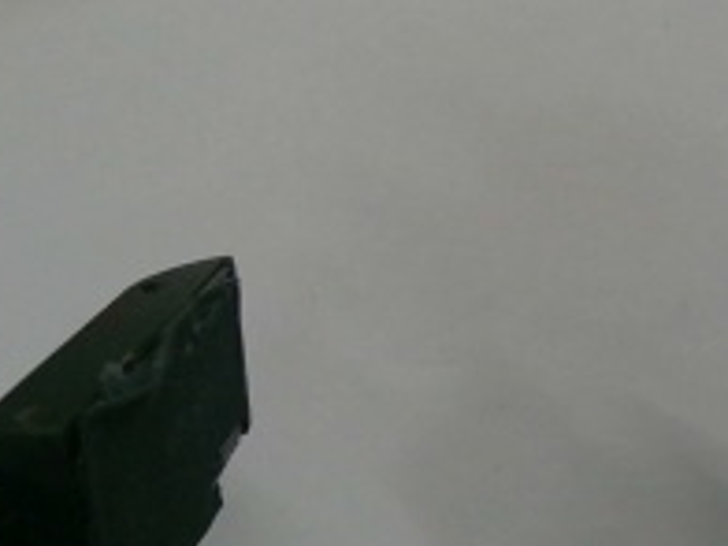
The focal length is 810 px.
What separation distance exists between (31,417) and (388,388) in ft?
0.26

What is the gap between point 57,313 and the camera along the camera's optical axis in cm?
15.9

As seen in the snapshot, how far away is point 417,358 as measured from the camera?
14.3 cm

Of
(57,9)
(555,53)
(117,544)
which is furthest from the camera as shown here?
(57,9)

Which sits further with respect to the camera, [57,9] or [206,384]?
[57,9]

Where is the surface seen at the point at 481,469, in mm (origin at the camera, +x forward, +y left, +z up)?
(131, -19, -32)

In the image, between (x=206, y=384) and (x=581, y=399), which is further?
(x=581, y=399)

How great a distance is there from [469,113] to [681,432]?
0.259 feet

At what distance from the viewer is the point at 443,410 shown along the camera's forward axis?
0.14 metres

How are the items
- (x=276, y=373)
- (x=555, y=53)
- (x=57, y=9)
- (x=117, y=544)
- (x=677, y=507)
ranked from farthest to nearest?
(x=57, y=9), (x=555, y=53), (x=276, y=373), (x=677, y=507), (x=117, y=544)

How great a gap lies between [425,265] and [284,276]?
0.03 metres

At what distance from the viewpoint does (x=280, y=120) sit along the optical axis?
175mm

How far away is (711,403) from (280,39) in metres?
0.12

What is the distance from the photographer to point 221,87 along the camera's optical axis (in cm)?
18.3

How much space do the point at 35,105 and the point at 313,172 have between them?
0.07m

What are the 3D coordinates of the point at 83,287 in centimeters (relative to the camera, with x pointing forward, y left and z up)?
(16.1, 5.1, -0.3)

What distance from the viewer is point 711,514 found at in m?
0.12

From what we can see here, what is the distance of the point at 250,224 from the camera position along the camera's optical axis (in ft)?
0.53

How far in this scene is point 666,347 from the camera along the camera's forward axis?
136 millimetres

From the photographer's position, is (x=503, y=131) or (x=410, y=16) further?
(x=410, y=16)

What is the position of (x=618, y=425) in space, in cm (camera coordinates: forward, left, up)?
(13.1, -4.3, -2.6)

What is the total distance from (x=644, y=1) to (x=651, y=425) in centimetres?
10.3

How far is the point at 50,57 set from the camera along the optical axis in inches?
7.68
